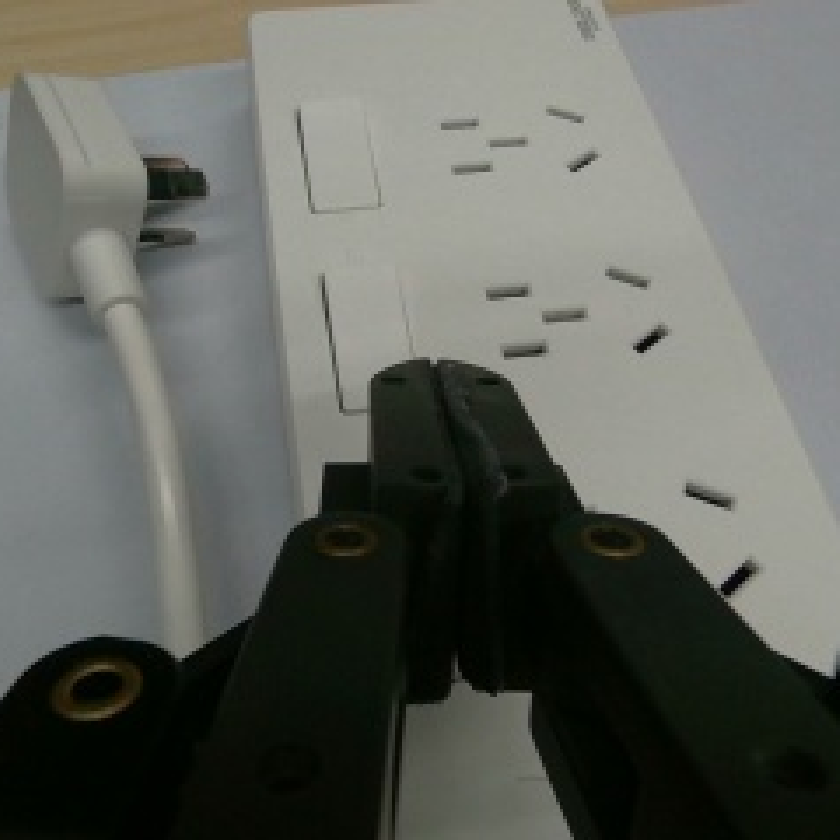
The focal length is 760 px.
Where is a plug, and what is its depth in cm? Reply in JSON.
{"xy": [85, 183], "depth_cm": 13.7}
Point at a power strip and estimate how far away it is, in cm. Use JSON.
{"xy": [488, 232], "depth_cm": 14.5}
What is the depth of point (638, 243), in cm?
14.5
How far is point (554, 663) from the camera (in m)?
0.076
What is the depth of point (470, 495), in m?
0.084
